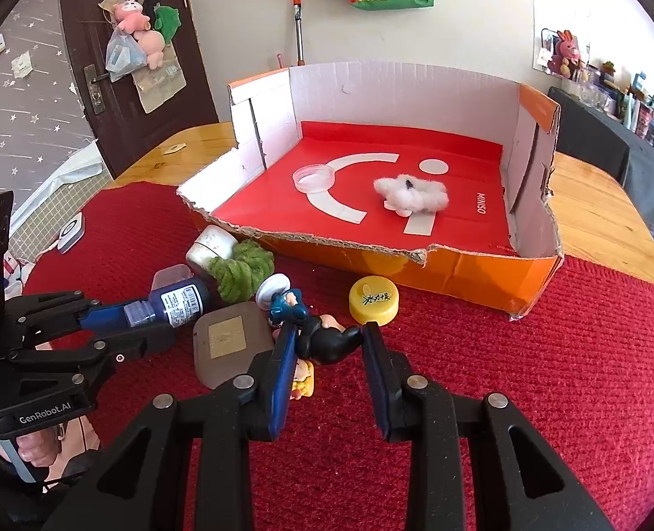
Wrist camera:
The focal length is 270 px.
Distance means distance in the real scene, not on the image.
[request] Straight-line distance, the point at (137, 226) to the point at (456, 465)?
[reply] 35.6 cm
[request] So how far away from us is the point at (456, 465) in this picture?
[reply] 4.3 cm
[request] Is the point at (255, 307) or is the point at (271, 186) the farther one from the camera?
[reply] The point at (271, 186)
